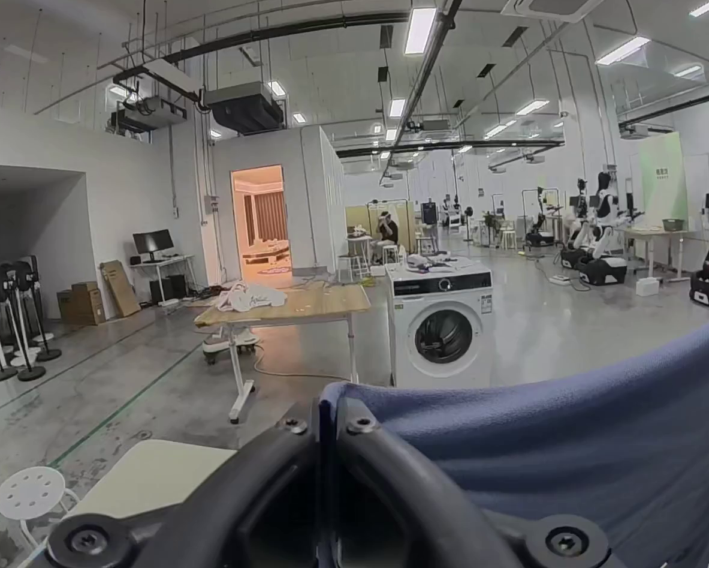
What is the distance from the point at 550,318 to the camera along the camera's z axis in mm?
3312

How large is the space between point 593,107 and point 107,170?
9.201 meters

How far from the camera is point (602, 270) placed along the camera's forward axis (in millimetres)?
3916

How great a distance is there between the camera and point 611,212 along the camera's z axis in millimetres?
3838

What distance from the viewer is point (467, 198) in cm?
773.0

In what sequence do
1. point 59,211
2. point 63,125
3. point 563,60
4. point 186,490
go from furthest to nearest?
point 563,60
point 59,211
point 63,125
point 186,490

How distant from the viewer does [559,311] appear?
135.98 inches

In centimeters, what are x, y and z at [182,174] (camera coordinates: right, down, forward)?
(-333.2, -208.8, 579.3)

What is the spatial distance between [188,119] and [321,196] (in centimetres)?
312.3

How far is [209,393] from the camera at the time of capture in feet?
7.717

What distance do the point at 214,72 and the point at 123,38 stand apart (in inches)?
81.68

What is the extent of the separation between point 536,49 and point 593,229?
383.1 cm

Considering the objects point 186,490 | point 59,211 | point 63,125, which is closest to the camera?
point 186,490

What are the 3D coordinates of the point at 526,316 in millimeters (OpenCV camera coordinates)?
(1912, 386, 3492)

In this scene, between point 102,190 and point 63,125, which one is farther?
point 102,190

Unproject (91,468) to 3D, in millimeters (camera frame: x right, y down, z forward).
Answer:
(-1437, 1091, 1347)

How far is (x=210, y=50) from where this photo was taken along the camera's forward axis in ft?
11.465

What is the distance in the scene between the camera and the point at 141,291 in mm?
5159

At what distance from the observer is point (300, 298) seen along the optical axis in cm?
213.8

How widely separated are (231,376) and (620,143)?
7.914 m

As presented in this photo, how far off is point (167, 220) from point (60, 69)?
4.454 meters

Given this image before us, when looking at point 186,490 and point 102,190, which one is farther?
point 102,190
